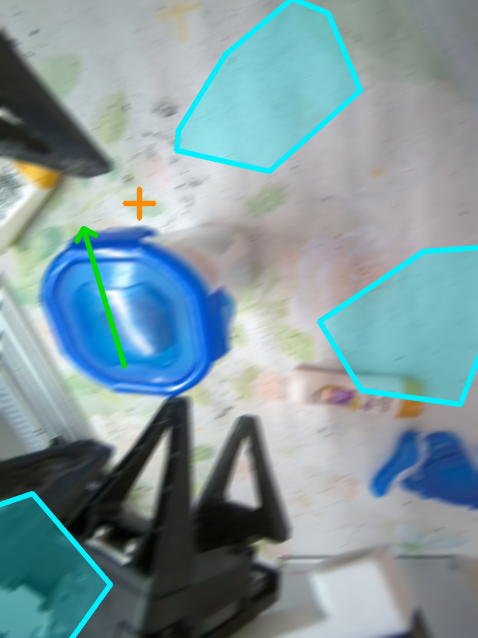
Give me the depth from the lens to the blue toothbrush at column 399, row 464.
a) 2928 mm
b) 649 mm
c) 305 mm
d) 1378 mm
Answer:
c)
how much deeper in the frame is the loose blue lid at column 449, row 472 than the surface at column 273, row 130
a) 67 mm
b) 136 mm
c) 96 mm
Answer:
c)
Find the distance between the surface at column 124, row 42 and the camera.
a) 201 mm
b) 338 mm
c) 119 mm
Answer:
a)
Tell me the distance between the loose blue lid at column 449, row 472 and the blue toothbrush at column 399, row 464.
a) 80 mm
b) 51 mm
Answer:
b)
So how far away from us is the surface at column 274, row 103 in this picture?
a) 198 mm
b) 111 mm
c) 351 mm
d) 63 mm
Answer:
a)
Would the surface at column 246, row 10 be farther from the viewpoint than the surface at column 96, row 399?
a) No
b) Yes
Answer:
a)
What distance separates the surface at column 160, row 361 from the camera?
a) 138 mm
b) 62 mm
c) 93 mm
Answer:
a)
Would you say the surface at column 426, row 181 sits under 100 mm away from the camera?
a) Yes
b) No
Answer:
b)
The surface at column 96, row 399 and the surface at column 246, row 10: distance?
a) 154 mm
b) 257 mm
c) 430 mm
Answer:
c)
